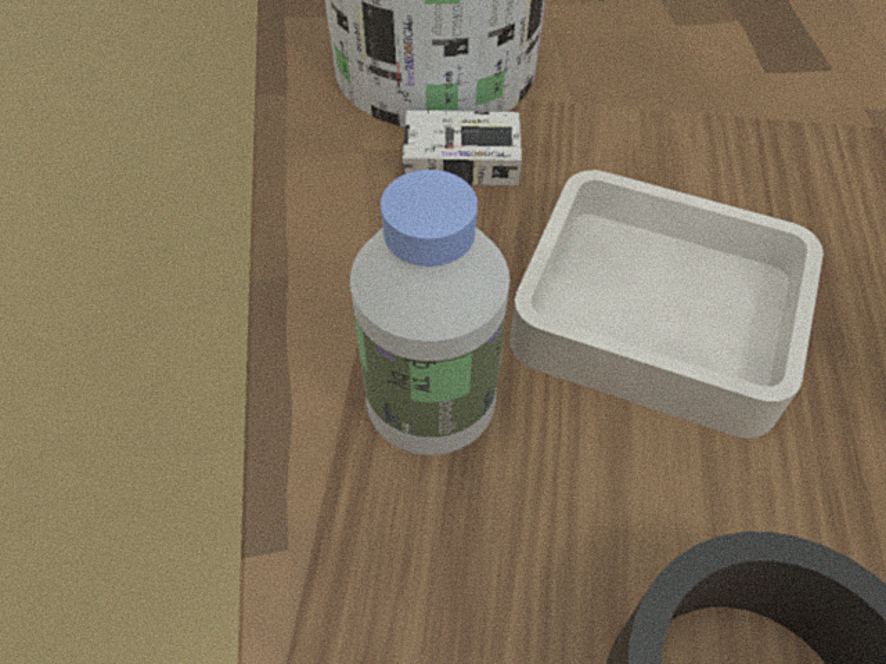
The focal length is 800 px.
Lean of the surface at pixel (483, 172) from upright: 0°
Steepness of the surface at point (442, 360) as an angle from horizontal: 89°
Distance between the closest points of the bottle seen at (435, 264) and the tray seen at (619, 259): 15 mm
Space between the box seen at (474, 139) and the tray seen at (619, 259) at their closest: 32 mm
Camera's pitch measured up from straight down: 36°
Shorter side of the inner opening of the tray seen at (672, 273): 88 mm
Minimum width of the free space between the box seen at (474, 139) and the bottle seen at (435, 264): 102 mm
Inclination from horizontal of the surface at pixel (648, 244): 0°
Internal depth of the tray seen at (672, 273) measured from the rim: 23 mm
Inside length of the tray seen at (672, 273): 105 mm
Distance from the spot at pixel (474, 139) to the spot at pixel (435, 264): 182 mm
